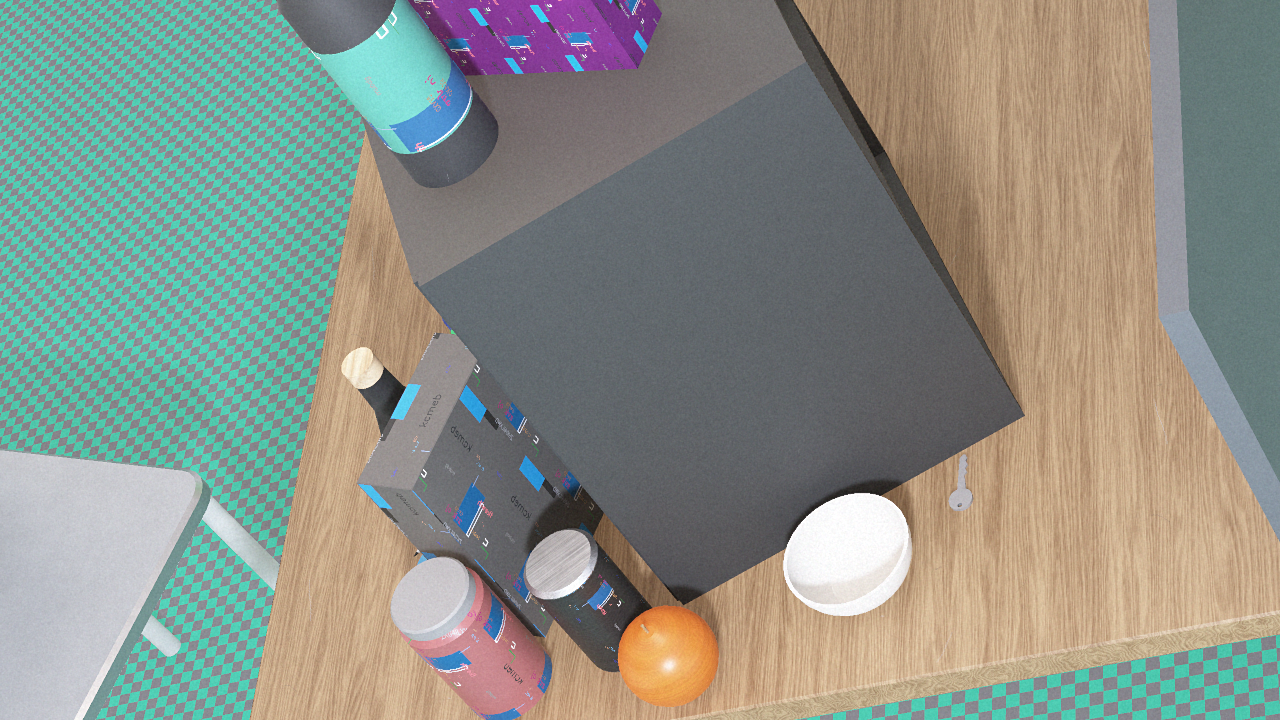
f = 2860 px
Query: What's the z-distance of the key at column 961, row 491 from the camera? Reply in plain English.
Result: Along the camera's viewing axis, the key at column 961, row 491 is 227 centimeters out.
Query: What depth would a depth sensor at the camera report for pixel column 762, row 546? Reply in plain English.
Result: From where the picture was taken, pixel column 762, row 546 is about 231 centimeters away.
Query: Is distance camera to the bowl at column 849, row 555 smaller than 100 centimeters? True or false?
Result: False
